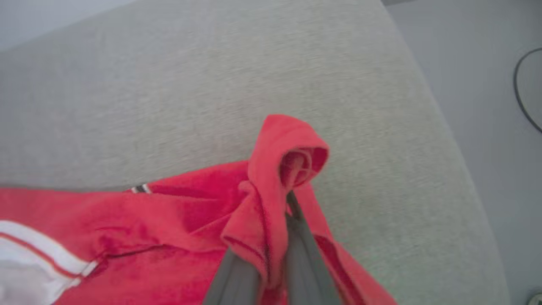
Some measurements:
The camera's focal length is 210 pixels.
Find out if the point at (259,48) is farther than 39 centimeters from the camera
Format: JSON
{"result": false}
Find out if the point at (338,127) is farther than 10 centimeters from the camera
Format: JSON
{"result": true}
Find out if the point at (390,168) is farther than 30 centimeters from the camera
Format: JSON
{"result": false}
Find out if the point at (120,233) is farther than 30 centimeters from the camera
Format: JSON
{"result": false}
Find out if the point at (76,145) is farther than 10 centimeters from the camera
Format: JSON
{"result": true}
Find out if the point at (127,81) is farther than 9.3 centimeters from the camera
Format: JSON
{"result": true}
